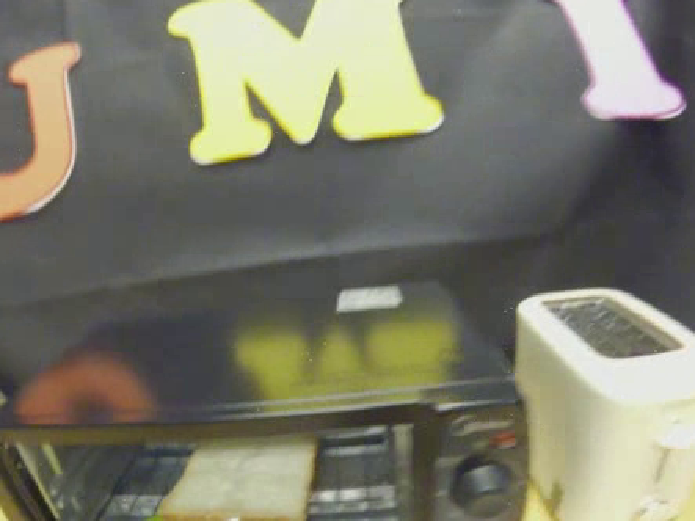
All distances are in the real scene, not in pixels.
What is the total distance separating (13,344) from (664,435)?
0.815 metres

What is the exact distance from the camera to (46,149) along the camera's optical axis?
0.626 m

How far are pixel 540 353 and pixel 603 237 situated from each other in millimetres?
347

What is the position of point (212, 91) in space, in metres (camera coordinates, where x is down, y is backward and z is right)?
(-0.271, -0.647, -0.171)

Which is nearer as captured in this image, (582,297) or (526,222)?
(582,297)

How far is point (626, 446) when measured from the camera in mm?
304

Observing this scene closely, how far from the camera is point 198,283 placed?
68.0cm

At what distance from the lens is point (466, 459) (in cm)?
22.9

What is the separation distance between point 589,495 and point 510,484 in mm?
159

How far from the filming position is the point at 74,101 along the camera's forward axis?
627mm

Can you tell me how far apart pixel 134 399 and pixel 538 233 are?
586mm

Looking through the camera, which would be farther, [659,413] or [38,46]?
[38,46]

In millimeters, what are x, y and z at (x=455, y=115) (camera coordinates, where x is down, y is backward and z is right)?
(-226, -653, 153)

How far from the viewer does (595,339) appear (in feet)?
1.292

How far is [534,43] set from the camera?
2.060ft

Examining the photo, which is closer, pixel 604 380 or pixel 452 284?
pixel 604 380

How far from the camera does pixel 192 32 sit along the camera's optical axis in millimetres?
631

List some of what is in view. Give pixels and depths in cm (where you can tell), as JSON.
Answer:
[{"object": "toaster", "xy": [615, 407], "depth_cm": 30.5}, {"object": "electric oven", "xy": [262, 446]}]
